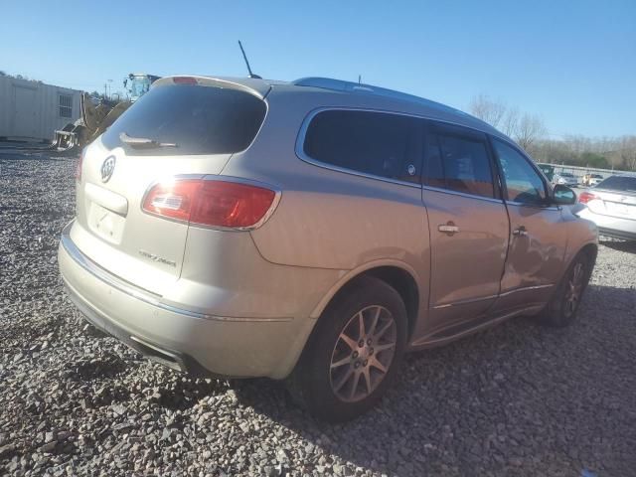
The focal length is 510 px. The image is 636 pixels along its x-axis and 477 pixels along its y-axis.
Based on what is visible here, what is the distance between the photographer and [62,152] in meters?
21.2

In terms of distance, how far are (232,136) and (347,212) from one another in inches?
26.2

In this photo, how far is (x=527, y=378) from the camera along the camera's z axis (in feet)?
12.2

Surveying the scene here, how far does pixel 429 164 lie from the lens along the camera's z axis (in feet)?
10.5

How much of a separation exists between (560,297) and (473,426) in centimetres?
233

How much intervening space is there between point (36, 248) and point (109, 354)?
9.73 ft

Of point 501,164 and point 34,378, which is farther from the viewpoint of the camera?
point 501,164

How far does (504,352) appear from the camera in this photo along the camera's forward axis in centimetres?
417

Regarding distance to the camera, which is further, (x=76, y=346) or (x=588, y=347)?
(x=588, y=347)

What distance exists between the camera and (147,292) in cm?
235

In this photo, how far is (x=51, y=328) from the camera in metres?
3.61

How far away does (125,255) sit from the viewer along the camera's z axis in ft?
8.27

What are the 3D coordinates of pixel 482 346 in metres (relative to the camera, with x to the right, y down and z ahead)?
(1.36, 0.89, 4.25)

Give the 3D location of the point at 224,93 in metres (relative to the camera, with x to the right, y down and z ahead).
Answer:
(-0.49, -0.75, 2.67)

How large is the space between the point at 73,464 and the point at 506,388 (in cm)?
267

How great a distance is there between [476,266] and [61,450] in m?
2.63

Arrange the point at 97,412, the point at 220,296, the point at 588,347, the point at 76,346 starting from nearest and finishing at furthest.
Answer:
the point at 220,296, the point at 97,412, the point at 76,346, the point at 588,347

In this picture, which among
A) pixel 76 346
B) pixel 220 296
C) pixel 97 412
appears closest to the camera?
pixel 220 296

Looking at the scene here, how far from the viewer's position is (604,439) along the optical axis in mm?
2979

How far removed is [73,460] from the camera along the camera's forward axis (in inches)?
91.9

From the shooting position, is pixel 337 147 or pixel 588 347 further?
pixel 588 347

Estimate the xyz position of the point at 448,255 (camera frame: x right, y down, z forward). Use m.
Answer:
(0.81, 0.11, 3.19)

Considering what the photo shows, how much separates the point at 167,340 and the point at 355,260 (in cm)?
97
